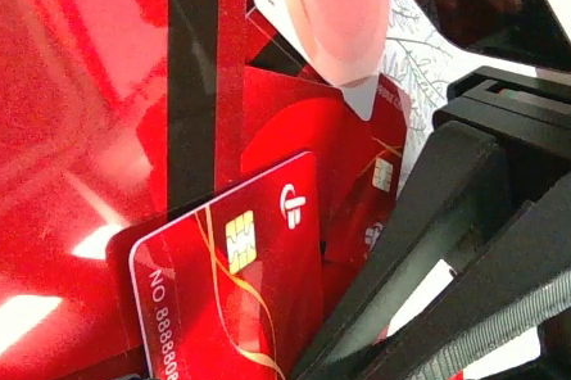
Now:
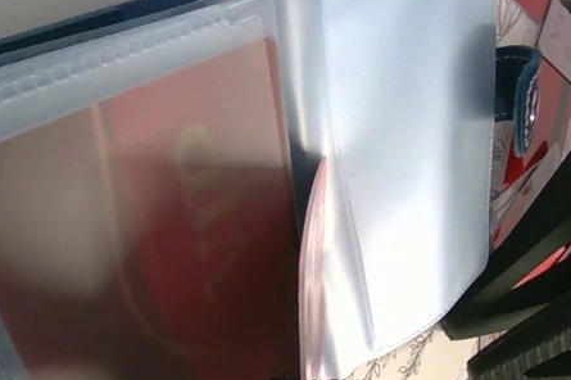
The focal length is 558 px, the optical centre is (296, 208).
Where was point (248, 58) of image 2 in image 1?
out of view
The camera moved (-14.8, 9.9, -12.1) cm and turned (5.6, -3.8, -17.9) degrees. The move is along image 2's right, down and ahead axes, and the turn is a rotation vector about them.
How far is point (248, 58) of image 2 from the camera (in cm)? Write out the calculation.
Match in image 1: out of view, so can't triangulate
Estimated depth ≈ 9.3 cm
